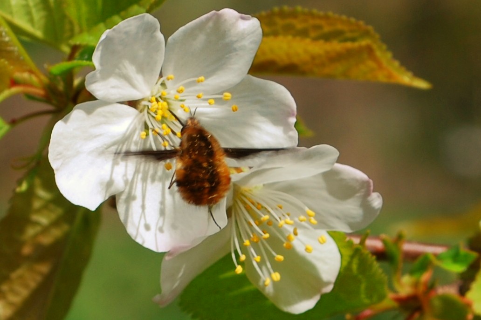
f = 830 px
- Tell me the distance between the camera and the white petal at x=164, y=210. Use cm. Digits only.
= 11.5
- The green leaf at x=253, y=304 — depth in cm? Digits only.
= 12.3
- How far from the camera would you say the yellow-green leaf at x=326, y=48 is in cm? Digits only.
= 13.3
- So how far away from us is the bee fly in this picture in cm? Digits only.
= 11.3
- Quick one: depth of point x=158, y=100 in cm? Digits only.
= 12.2
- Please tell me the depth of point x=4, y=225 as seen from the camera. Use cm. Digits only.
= 13.5
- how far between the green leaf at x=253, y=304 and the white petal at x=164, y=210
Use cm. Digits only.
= 2.1
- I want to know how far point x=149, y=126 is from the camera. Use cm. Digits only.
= 11.8
